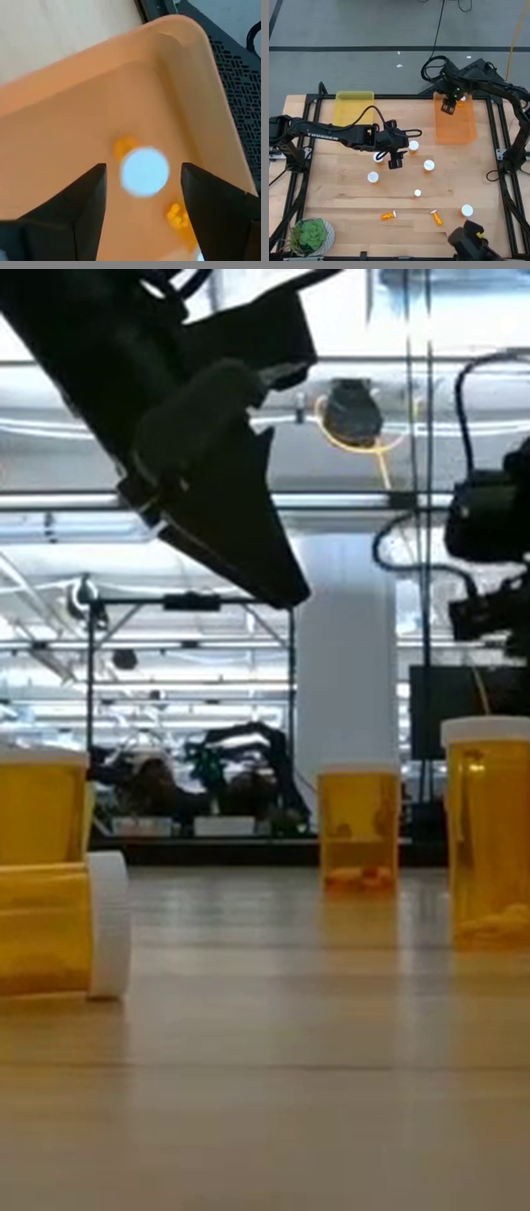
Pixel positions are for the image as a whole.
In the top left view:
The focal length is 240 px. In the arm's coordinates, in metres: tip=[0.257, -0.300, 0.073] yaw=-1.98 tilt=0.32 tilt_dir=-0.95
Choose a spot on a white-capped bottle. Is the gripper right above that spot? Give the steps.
White-capped bottle: at (144, 172)
Spot straight below the gripper: (134, 163)
Offset right in the image ≈ 0.006 m
Offset up in the image ≈ -0.005 m
Image right, in the arm's axes = (cos(yaw), sin(yaw)) = (cos(-1.98), sin(-1.98)) = (-0.398, -0.917)
Image up, in the arm's axes = (-sin(yaw), cos(yaw)) = (0.917, -0.398)
Move = offset right × image right + offset up × image up = 0.006 × (-0.398, -0.917) + (-0.005) × (0.917, -0.398) = (-0.007, -0.004) m
Target = tip + move = (0.257, -0.300) + (-0.007, -0.004) = (0.250, -0.304) m
Distance to move = √((-0.007)² + (-0.004)²) = 0.008 m
Lined up (within 0.02 m)? 0.008 < 0.02, so yes
